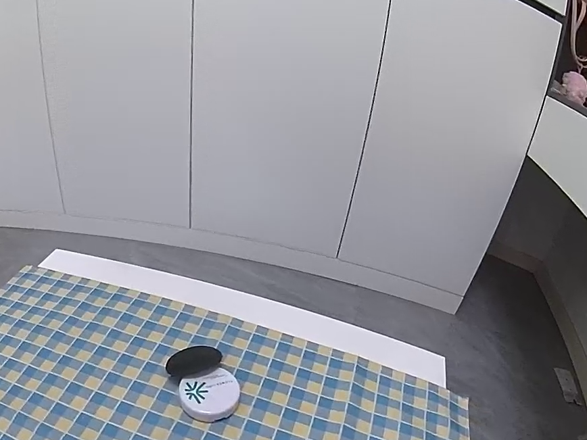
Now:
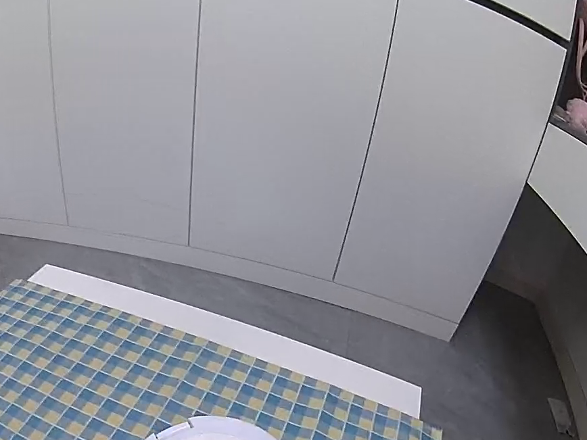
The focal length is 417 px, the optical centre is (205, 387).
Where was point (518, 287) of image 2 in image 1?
[518, 259]
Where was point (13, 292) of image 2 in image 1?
[23, 278]
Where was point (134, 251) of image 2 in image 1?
[135, 237]
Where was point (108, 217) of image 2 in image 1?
[107, 204]
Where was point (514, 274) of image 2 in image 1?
[515, 246]
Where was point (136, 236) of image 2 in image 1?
[137, 222]
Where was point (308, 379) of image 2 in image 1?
[335, 352]
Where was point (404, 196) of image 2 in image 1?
[406, 170]
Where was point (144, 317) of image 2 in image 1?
[164, 296]
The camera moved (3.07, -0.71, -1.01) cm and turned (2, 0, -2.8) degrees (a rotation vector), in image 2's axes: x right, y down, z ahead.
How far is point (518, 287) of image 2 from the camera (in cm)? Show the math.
Same point in image 1: (518, 259)
Lens distortion: too large to triangulate
Depth ≈ 145.8 cm
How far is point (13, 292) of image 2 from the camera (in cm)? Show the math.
Same point in image 1: (23, 278)
Lens distortion: too large to triangulate
Depth ≈ 52.6 cm
